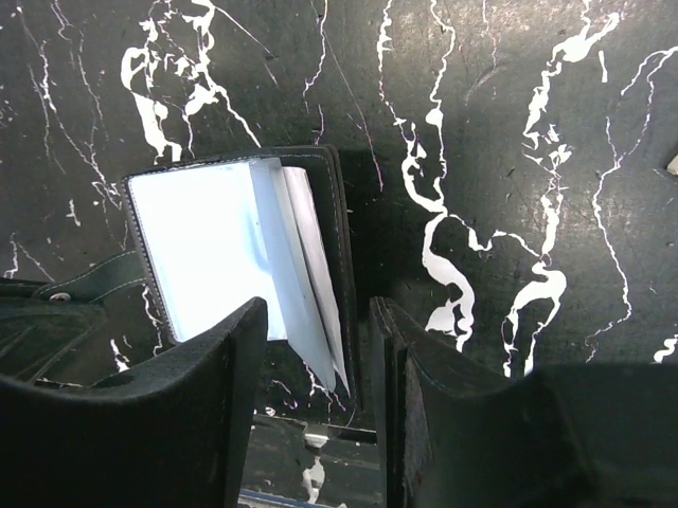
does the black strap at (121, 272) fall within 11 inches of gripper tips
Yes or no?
Yes

